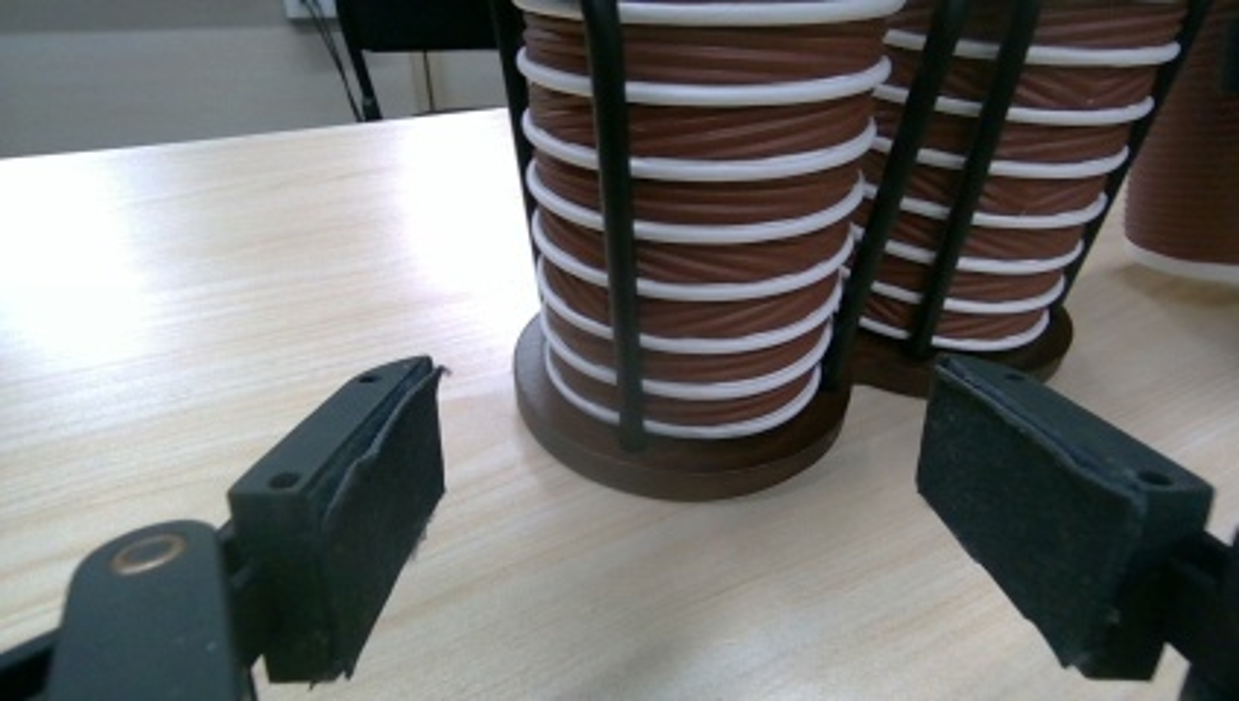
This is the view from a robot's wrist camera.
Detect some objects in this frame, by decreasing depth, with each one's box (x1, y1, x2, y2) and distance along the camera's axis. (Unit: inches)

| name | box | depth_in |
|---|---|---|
| brown cup | [865, 292, 1046, 342] | 8.3 |
| brown cup | [877, 254, 1064, 301] | 7.8 |
| brown cup | [859, 202, 1084, 260] | 7.6 |
| brown cup | [862, 152, 1108, 216] | 7.0 |
| brown cup | [874, 99, 1131, 164] | 6.9 |
| brown cup | [549, 353, 812, 426] | 6.6 |
| brown cup | [888, 47, 1157, 111] | 6.4 |
| brown cup | [544, 307, 824, 383] | 6.3 |
| brown cup | [541, 260, 839, 339] | 6.0 |
| brown cup | [538, 210, 850, 286] | 5.7 |
| brown cup | [535, 152, 859, 225] | 5.4 |
| brown cup | [529, 85, 874, 161] | 5.0 |
| brown cup | [523, 12, 885, 85] | 4.8 |

